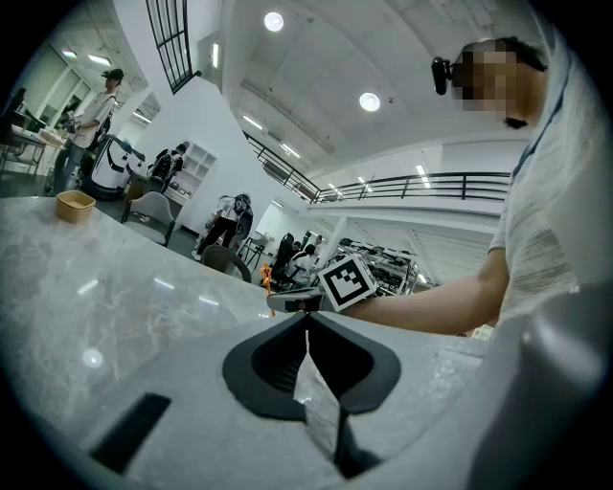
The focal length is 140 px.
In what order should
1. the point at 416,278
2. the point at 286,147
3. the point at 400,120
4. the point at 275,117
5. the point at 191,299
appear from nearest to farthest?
1. the point at 191,299
2. the point at 416,278
3. the point at 400,120
4. the point at 275,117
5. the point at 286,147

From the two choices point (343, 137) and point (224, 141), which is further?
point (343, 137)

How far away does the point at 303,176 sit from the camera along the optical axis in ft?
18.80

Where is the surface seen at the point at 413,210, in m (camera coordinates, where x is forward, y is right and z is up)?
(2.482, 2.109, 0.614)

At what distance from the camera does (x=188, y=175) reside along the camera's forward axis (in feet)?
8.46

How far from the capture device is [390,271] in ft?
8.04

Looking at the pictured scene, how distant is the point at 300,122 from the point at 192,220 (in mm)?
5945

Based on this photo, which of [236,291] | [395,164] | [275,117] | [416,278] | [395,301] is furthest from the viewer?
[275,117]

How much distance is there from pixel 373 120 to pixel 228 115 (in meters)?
4.47

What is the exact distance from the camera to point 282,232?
6.48 m

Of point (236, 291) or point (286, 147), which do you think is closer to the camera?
point (236, 291)

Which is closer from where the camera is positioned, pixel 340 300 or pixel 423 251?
pixel 340 300

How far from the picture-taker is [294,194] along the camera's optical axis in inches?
221.00

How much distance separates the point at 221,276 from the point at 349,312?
0.57 meters

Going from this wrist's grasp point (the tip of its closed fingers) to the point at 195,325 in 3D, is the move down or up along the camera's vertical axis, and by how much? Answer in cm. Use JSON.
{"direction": "down", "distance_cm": 14.2}

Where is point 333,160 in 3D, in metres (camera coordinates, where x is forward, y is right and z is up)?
(6.449, 1.292, 3.914)

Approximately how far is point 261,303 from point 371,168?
6.98 meters

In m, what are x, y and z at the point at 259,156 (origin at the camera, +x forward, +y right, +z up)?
(4.796, -1.775, 3.134)

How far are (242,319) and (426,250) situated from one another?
15.303 ft

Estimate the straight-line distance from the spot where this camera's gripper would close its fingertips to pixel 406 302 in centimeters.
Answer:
16.8

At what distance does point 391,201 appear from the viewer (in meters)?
2.94

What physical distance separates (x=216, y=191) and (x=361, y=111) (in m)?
5.17

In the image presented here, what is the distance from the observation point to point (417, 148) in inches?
136.57

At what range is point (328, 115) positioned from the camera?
4519mm

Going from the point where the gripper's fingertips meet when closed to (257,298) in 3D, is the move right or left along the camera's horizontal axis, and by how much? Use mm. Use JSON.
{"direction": "left", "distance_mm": 220}

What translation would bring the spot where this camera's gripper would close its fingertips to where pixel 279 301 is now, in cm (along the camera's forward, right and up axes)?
(14.1, -5.9, -5.8)

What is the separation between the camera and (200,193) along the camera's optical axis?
2822 mm
